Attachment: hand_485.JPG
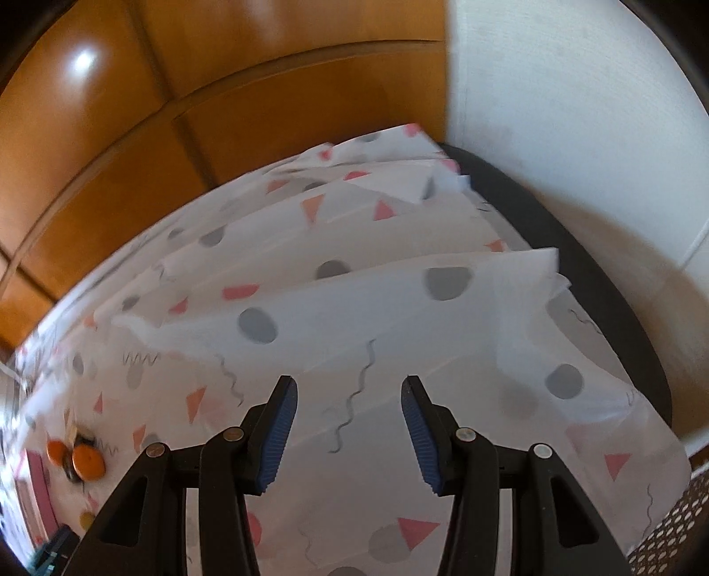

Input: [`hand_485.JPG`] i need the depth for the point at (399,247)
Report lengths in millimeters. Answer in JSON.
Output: {"result_mm": 247}
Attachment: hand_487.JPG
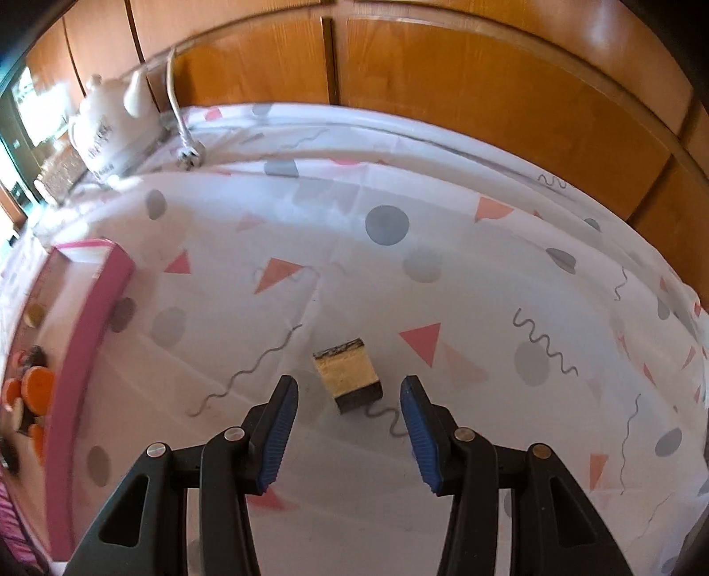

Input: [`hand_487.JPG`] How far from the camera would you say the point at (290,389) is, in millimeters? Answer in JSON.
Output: {"result_mm": 107}
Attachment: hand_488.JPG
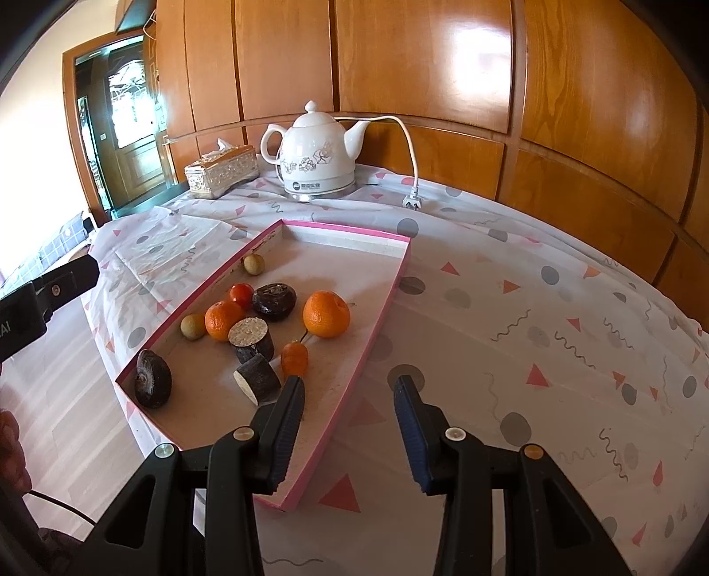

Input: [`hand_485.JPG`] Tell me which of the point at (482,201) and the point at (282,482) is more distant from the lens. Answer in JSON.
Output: {"result": "point at (482,201)"}
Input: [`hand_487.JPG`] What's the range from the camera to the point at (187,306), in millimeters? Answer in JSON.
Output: {"result_mm": 166}
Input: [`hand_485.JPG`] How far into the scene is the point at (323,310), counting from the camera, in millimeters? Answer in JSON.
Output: {"result_mm": 182}
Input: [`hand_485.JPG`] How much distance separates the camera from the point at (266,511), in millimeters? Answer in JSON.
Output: {"result_mm": 148}
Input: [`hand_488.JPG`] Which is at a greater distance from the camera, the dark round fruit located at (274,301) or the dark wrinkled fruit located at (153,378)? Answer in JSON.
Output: {"result": "dark round fruit"}
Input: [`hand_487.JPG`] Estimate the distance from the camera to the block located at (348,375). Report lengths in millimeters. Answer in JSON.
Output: {"result_mm": 120}
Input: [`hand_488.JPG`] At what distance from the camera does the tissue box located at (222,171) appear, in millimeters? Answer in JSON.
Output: {"result_mm": 557}
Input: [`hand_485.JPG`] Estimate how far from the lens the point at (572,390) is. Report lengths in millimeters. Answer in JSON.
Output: {"result_mm": 134}
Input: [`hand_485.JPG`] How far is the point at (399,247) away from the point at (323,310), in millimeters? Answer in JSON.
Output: {"result_mm": 108}
